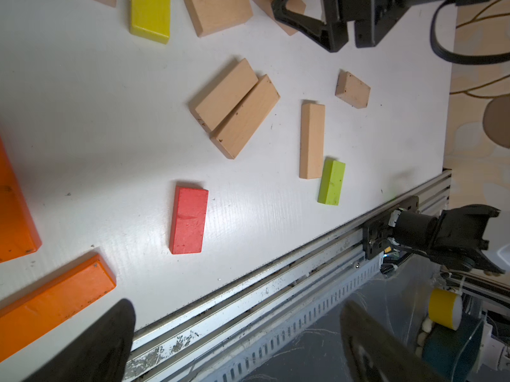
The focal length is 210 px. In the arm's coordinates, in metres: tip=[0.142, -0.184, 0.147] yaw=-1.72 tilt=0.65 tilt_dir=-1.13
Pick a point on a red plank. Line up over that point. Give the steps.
Red plank: at (188, 219)
Spot straight below the gripper: (164, 231)
Gap right in the image ≈ 0.020 m
Gap up in the image ≈ 0.011 m
Image right, in the arm's axes = (cos(yaw), sin(yaw)) = (cos(-1.72), sin(-1.72)) = (-0.149, -0.989)
Image up, in the arm's axes = (-sin(yaw), cos(yaw)) = (0.989, -0.149)
Move = gap right · image right + gap up · image up = 0.020 · (-0.149, -0.989) + 0.011 · (0.989, -0.149) = (0.008, -0.021) m
New position = tip + move = (0.142, -0.184) + (0.008, -0.021) = (0.150, -0.205) m
Length of the move = √(0.008² + (-0.021)²) = 0.022 m
Lined up before the move (within 0.02 m)? 0.022 ≥ 0.02, so no
